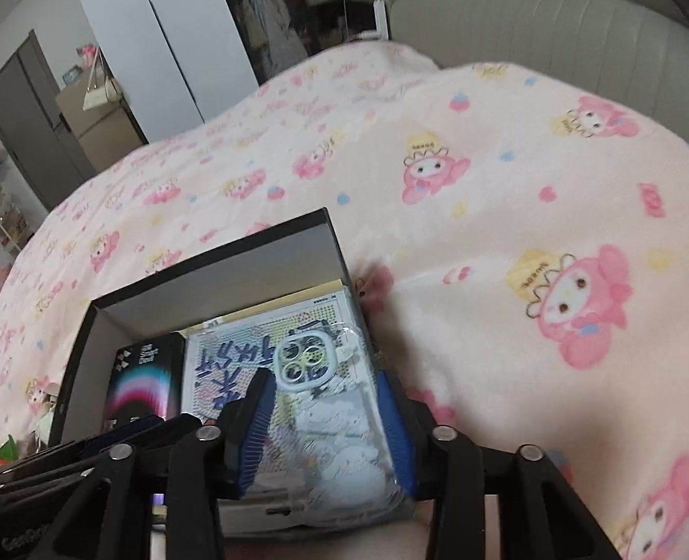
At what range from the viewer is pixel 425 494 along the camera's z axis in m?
0.062

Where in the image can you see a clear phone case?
(329, 417)

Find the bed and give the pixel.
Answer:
(38, 403)

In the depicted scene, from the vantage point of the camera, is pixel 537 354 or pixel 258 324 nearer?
pixel 537 354

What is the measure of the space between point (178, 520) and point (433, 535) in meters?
0.053

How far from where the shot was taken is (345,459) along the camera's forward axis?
0.178 m

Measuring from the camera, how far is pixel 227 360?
25.6 centimetres

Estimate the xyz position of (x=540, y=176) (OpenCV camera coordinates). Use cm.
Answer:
(17.1, -9.2, 21.3)

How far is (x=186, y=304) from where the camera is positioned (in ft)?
0.968

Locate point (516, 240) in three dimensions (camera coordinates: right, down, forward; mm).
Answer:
(134, -32, 209)

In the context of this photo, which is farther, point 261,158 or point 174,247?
point 261,158

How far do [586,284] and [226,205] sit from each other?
1.608 ft

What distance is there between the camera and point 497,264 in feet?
0.701

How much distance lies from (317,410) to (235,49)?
1819mm

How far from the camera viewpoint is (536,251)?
0.191 m

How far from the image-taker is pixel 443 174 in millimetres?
299

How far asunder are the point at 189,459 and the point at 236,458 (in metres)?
0.013

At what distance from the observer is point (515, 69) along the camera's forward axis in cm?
29.2

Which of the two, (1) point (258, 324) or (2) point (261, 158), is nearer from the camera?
(1) point (258, 324)
